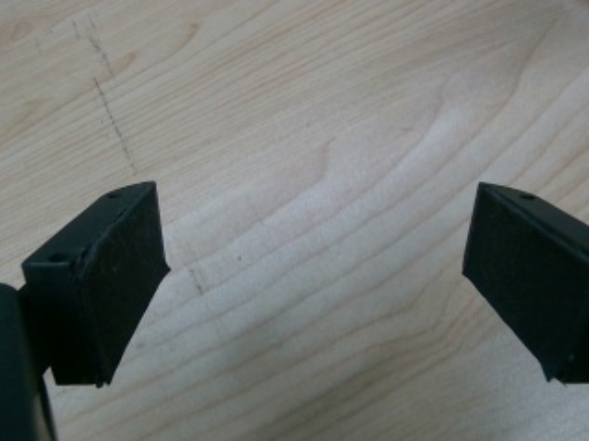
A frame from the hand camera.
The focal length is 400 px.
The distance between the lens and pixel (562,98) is 0.147 meters.
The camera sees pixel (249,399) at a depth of 0.114 meters.
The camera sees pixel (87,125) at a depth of 0.168 meters.
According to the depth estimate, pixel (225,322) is 0.125 meters from the camera.
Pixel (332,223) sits 0.136 meters from the camera.
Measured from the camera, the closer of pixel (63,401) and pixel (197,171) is pixel (63,401).
